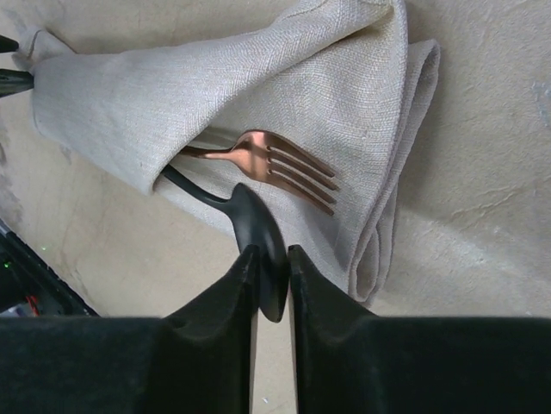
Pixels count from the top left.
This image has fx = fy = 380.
1. Judging from the image, how far is the surface at (114, 96) from the surface at (147, 157) (m)? Roughly is fine. Return JSON.
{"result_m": 0.04}
2. What's the depth of the surface at (161, 65) in this frame (m)? Roughly is fine. Return JSON.
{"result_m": 0.17}
3. Please identify which of the surface at (147, 157) and the surface at (431, 33) is nearest the camera. Return JSON.
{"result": "surface at (431, 33)"}
4. Which is nearer to the camera, would you say: the surface at (336, 157) or the surface at (30, 138)? Return JSON.
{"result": "surface at (336, 157)"}
